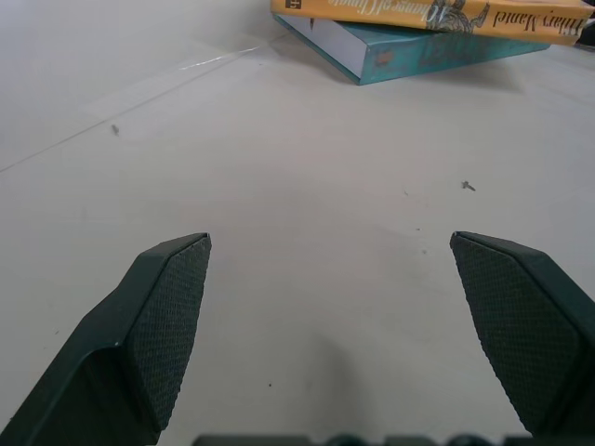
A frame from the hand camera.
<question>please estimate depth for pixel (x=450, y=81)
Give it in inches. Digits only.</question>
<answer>11.8</answer>
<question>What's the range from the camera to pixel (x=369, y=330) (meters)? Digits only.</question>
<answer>0.137</answer>
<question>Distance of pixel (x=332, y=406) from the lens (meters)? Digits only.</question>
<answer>0.119</answer>
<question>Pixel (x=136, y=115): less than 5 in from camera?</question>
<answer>no</answer>
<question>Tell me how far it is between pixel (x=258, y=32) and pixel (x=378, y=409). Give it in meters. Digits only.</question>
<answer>0.324</answer>
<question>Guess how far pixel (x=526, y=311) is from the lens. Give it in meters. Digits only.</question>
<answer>0.070</answer>
